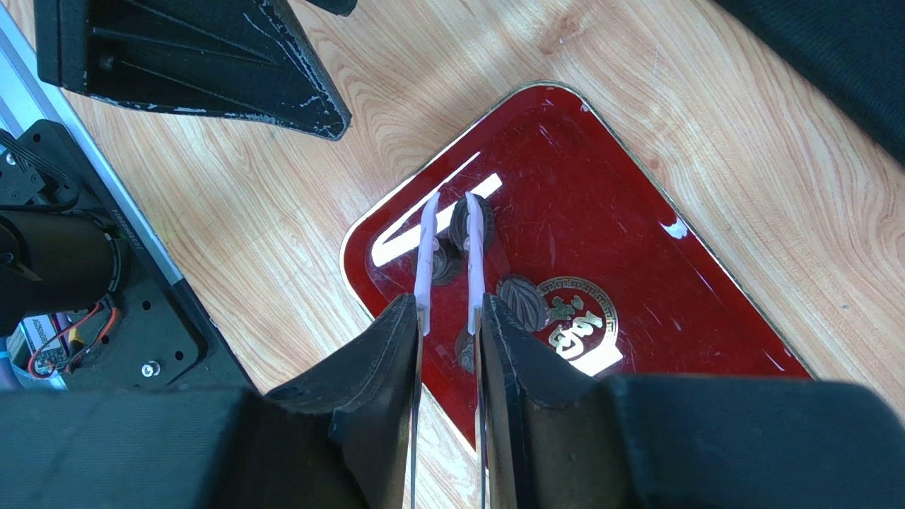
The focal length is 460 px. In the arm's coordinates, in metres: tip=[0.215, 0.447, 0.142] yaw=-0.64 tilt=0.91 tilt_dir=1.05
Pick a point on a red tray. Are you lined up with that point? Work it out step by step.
Red tray: at (637, 213)
Spot straight below the gripper: (479, 285)
Error right in the picture ≈ 0.089 m
Error up in the picture ≈ 0.040 m
Picture right, in the arm's axes = (cos(yaw), sin(yaw)) = (cos(-0.64), sin(-0.64)) = (0.802, -0.597)
Picture up, in the arm's axes = (-sin(yaw), cos(yaw)) = (0.597, 0.802)
Move = error right × picture right + error up × picture up = 0.089 × (0.802, -0.597) + 0.040 × (0.597, 0.802) = (0.095, -0.021) m
Goal = tip + move = (0.215, 0.447) + (0.095, -0.021) = (0.310, 0.426) m
Length of the move = √(0.095² + (-0.021)²) = 0.097 m
Lined up (within 0.02 m)? 0.097 ≥ 0.02, so no
